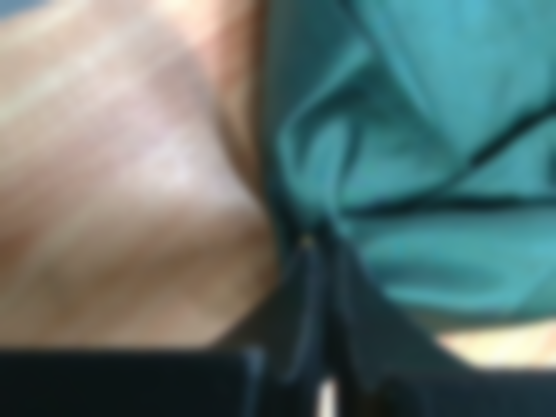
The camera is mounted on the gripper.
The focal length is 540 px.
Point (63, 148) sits 11.8cm from the camera.
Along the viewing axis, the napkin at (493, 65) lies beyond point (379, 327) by 10.2cm.
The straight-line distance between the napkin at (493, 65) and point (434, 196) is 5.4cm.
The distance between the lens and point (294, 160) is 14.3cm.
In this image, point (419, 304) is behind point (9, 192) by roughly 5.6cm.
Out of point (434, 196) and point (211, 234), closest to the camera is point (211, 234).
